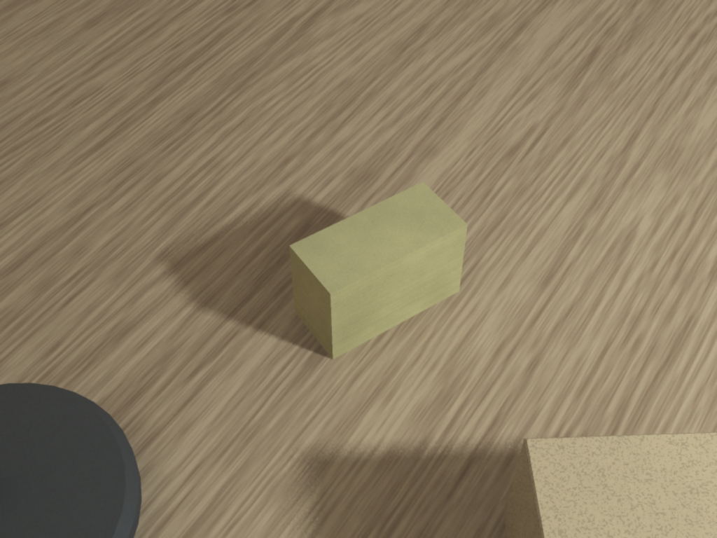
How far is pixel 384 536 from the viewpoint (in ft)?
1.421

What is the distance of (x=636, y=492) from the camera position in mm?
367

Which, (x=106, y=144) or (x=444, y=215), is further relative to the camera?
(x=106, y=144)

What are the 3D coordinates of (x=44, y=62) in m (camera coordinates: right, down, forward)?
(-0.229, -0.150, 0.676)

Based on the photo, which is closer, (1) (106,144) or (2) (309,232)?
(2) (309,232)

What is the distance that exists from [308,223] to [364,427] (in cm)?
14.8

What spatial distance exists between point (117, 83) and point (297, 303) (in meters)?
0.252

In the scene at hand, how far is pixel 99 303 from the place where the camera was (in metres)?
0.526

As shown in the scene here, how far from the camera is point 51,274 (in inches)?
21.27

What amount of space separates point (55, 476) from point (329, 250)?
17.1cm

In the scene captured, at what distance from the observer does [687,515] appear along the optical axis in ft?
1.183

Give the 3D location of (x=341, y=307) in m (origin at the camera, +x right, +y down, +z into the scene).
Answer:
(-0.009, 0.020, 0.472)

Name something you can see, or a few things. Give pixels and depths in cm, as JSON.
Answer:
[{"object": "block", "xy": [377, 268], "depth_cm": 47.0}]

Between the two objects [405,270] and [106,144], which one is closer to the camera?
[405,270]

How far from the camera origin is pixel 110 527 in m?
0.417

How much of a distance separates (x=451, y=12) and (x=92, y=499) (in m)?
0.464

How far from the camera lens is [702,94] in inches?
25.62

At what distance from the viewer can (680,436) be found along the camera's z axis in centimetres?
38.4
